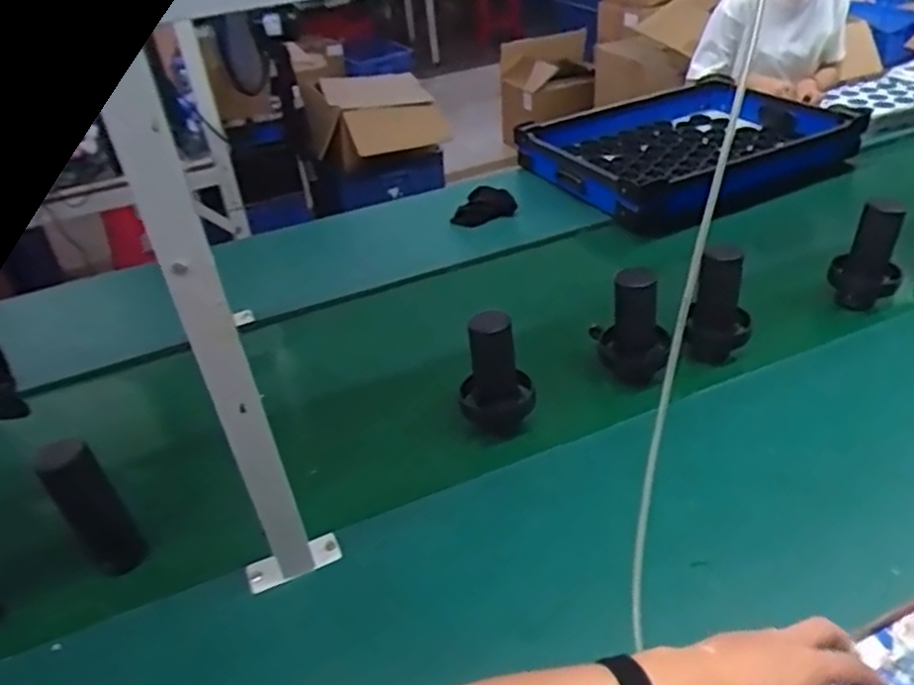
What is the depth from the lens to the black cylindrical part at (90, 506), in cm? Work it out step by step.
Opposite edges: (52, 442), (131, 570)
Real size across the view ~ 16.5 cm
Apparent size = sqrt((131 - 52)**2 + (570 - 442)**2) = 150 px
Focal length ~ 700 px
Depth = focal length * real size / apparent size = 700 * 16.5 / 150 = 77.0 cm
